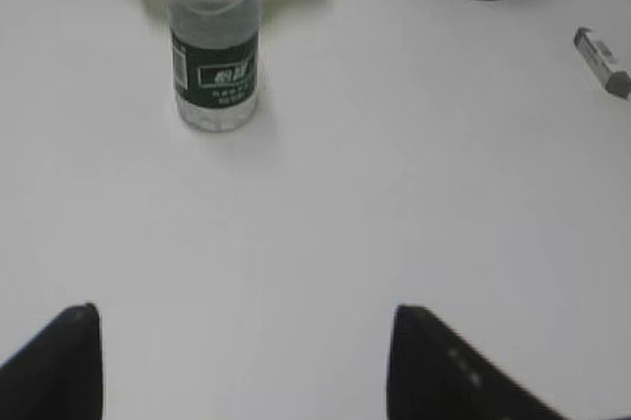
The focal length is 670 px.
Q: If the end effector travels 14 cm straight along where it's pointed, does it stop short of the bottle near (x=215, y=36)?
A: Yep.
Q: Is the bottle near (x=215, y=36) left or right of the gripper, and by how much (cm)? Count left as positive.
A: +1.2
